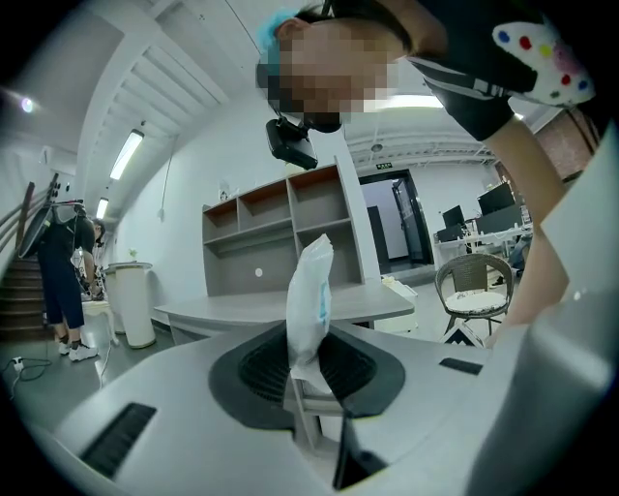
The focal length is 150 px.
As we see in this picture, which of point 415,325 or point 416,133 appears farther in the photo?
point 416,133

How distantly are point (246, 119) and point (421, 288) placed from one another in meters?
3.57

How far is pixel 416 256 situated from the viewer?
3.25 metres

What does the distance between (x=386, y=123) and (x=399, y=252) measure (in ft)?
10.16

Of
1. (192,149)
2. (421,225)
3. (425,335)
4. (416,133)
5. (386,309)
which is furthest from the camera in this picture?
(421,225)

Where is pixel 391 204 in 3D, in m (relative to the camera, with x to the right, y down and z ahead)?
(2.365, -1.264, 3.761)

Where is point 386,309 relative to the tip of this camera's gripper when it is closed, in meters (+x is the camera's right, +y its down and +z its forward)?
(0.153, 0.072, 0.159)

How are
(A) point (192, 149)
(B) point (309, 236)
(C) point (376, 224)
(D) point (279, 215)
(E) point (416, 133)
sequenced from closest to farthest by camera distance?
(B) point (309, 236)
(D) point (279, 215)
(A) point (192, 149)
(E) point (416, 133)
(C) point (376, 224)

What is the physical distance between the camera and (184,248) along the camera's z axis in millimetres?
1076

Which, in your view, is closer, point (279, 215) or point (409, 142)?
point (279, 215)

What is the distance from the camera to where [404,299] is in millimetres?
294

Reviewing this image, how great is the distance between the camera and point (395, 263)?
11.992ft

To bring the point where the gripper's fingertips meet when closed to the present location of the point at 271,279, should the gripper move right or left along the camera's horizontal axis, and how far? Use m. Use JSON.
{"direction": "left", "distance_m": 0.223}

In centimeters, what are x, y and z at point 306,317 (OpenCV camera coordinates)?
(-0.1, 4.2, 8.5)

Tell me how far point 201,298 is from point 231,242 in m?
0.40

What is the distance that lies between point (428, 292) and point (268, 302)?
8.838 feet

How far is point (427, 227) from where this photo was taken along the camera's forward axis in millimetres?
2894

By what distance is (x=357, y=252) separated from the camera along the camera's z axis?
0.63 m

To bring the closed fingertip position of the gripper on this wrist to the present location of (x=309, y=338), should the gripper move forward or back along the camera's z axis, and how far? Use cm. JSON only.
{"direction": "back", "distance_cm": 2.4}

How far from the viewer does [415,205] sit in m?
3.05

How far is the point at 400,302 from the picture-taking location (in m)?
0.28

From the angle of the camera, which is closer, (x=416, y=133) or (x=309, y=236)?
(x=309, y=236)

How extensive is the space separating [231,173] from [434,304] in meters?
2.69

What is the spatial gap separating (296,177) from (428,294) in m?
2.56

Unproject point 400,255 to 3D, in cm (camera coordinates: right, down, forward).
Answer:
(254.3, 17.1, 363.2)

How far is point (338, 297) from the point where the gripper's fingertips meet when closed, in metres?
0.37

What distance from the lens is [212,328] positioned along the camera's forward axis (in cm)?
38.7
